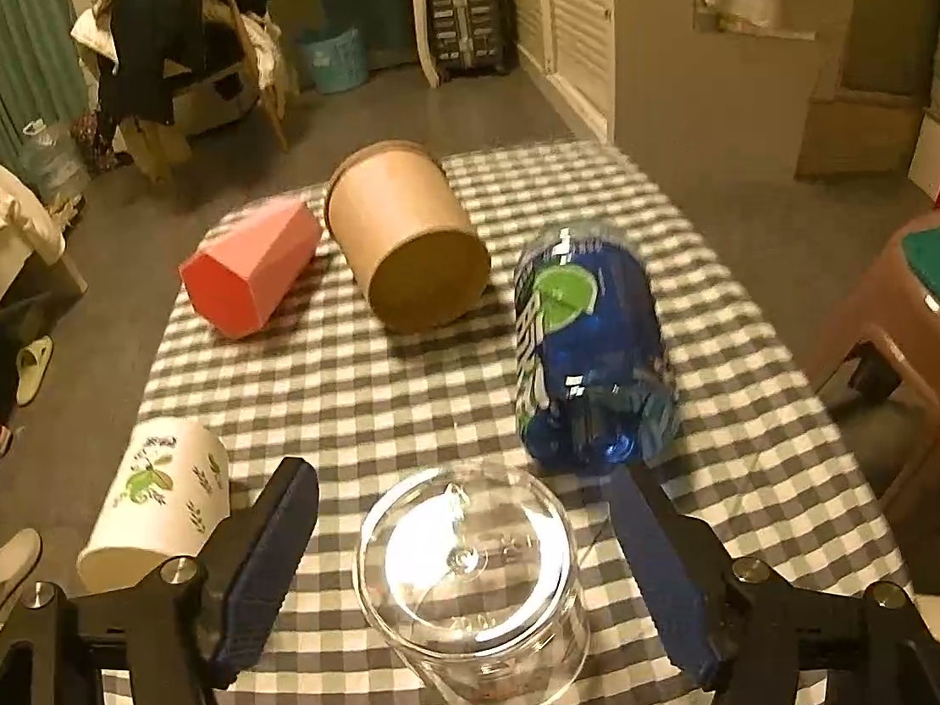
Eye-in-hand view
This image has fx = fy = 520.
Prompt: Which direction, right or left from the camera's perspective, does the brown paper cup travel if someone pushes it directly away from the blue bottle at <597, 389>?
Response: left

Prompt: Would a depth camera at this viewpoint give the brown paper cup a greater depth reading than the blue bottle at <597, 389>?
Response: yes

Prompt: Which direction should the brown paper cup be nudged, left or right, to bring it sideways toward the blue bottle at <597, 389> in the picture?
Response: right

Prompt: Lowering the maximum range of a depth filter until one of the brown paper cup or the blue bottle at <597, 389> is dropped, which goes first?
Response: the brown paper cup

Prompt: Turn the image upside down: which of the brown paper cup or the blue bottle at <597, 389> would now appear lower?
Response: the brown paper cup

